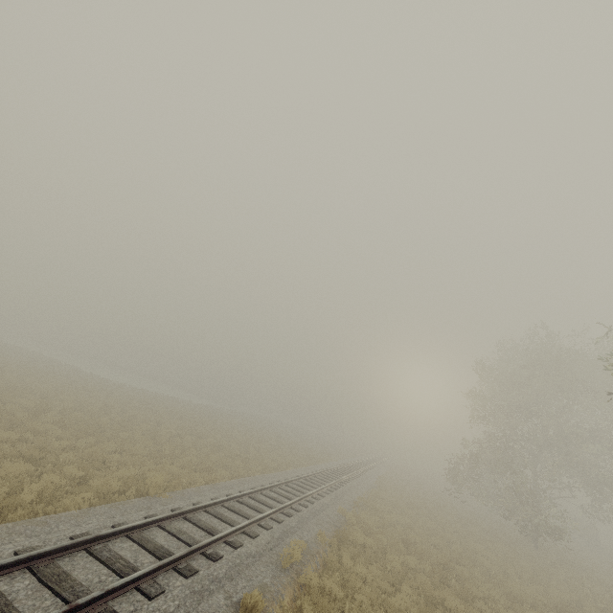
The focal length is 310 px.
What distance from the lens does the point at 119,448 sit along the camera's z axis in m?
15.0

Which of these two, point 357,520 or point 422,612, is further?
point 357,520

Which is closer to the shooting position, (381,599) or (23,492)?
(23,492)

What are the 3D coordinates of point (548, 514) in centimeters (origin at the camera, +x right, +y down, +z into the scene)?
(1647, 1419, 2088)

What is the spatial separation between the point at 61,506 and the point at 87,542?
2.99 m

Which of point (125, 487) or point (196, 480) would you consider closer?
point (125, 487)

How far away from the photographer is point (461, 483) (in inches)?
1077

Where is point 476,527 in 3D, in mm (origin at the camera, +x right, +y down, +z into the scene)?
(13165, 17096, 23734)

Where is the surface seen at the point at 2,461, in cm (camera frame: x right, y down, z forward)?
(-1009, 513, 1017)

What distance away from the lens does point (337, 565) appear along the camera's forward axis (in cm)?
1010

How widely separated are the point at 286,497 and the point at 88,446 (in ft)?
31.0

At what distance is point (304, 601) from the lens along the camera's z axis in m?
7.50

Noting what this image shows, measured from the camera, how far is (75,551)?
629cm

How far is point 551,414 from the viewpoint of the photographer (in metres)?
23.3

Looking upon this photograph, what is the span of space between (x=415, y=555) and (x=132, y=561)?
1250 centimetres

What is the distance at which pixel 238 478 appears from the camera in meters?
17.0

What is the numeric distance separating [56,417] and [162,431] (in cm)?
632

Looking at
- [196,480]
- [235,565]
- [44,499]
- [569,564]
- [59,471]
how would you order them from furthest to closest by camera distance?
[569,564], [196,480], [59,471], [44,499], [235,565]

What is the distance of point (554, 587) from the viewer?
53.9 ft

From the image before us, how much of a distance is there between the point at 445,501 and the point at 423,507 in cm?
954

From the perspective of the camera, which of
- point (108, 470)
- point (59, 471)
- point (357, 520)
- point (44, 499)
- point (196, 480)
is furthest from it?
point (357, 520)

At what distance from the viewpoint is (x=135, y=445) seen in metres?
15.1
